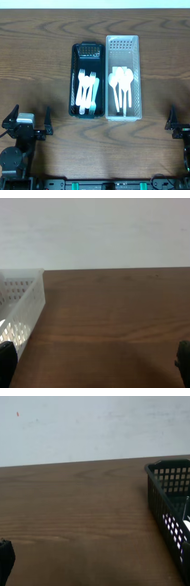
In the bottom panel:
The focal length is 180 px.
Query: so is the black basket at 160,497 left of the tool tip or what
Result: No
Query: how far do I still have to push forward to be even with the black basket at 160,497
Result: 0.190 m
